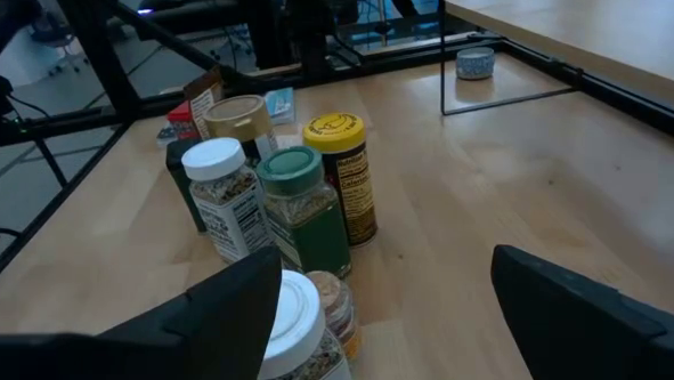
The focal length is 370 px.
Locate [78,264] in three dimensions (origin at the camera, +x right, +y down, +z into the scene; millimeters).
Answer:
(-251, 72, 363)

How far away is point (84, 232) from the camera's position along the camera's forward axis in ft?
1.33

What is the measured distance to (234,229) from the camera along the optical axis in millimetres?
295

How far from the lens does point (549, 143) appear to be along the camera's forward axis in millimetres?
423

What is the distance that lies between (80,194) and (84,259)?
0.15 m

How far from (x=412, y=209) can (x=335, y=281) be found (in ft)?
0.52

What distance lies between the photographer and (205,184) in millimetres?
280

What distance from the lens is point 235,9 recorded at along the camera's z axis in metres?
1.03

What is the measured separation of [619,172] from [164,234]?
464 millimetres

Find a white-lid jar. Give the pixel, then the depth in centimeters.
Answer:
(293, 332), 13.5 centimeters

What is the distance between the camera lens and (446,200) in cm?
36.2

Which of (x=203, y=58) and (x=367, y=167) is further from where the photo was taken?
(x=203, y=58)

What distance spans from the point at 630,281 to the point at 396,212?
189 millimetres

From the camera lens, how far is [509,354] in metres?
0.22

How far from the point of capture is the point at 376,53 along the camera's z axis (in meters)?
0.77

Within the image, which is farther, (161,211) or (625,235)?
(161,211)

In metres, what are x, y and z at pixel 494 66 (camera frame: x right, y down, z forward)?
(0.285, -0.222, 0.661)

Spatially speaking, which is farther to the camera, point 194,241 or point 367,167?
point 194,241
